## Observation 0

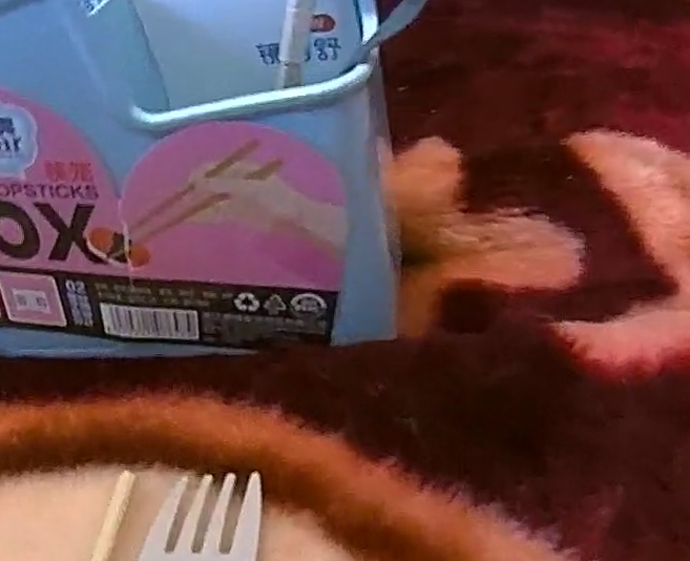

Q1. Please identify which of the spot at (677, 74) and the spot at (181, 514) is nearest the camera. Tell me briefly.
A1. I'd say the spot at (181, 514).

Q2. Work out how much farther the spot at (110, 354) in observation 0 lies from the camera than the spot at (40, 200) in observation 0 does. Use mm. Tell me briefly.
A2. I'd say 35 mm.

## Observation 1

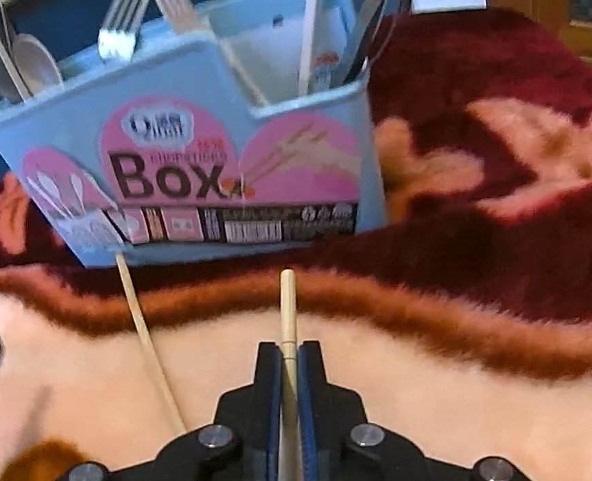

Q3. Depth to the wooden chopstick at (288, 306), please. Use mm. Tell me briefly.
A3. Depth: 140 mm.

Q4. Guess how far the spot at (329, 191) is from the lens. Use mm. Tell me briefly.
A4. Somewhere near 178 mm.

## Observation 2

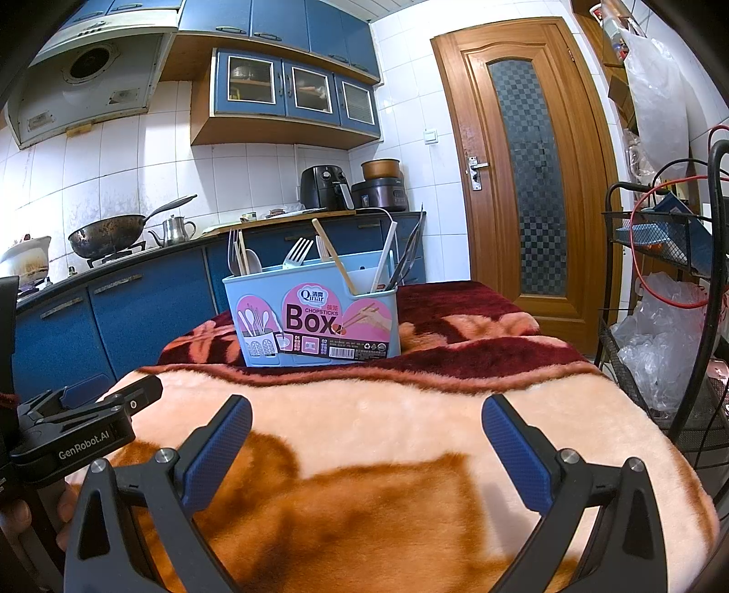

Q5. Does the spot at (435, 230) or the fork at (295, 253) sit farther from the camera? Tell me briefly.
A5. The spot at (435, 230) is further.

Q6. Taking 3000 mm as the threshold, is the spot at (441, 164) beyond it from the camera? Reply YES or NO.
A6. NO

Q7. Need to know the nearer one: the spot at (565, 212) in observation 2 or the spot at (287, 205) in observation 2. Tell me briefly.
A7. Going with the spot at (565, 212) in observation 2.

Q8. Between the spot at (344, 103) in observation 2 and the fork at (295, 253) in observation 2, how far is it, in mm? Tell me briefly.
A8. 1452 mm

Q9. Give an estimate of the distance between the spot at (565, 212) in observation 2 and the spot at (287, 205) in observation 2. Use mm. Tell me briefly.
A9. Close to 1459 mm.

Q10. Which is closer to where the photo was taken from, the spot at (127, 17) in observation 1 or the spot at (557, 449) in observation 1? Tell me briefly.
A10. The spot at (557, 449) in observation 1.

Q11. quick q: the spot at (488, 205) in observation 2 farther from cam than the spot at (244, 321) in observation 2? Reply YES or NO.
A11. YES

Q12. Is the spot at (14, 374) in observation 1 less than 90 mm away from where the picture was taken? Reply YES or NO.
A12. NO

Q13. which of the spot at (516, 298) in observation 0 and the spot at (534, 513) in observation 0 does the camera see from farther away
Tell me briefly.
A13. The more distant is the spot at (516, 298) in observation 0.

